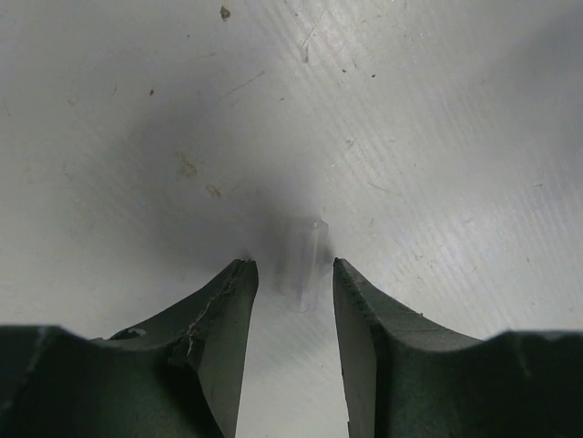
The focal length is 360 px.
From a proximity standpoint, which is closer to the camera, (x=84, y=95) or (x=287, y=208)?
(x=84, y=95)

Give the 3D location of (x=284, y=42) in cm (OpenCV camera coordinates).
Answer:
(-0.2, -6.0, 11.9)

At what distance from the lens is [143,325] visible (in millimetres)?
79

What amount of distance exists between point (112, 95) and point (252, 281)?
0.276ft

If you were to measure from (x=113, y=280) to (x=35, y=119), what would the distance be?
0.217 ft

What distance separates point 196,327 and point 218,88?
0.08 m

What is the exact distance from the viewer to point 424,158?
14.1 cm

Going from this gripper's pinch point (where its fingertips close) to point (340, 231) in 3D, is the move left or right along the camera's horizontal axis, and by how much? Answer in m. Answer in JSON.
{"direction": "right", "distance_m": 0.020}

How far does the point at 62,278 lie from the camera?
0.14 meters

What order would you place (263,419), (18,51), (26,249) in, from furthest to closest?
1. (263,419)
2. (26,249)
3. (18,51)

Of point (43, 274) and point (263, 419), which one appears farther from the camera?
point (263, 419)

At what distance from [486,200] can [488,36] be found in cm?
6.4

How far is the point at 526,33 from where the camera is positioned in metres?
0.13

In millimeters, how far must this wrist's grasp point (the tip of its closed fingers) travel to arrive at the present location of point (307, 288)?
17

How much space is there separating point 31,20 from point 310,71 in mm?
88

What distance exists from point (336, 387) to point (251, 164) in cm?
12.8

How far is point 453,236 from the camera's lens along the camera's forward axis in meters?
0.16

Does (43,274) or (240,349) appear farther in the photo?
(43,274)

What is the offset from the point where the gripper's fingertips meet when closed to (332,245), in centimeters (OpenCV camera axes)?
(1.7, -0.9, 0.3)

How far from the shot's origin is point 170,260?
0.481ft

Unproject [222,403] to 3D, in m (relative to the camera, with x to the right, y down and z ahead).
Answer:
(-0.018, 0.046, 0.091)

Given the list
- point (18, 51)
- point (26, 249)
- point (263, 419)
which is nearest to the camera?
point (18, 51)

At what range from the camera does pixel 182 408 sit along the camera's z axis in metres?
0.06

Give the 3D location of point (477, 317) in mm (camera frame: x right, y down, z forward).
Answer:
(94, 48, 180)

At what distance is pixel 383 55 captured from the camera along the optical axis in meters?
0.12

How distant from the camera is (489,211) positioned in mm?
155

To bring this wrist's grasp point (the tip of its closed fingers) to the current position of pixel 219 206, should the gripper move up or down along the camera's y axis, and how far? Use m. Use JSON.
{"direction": "up", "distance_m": 0.024}
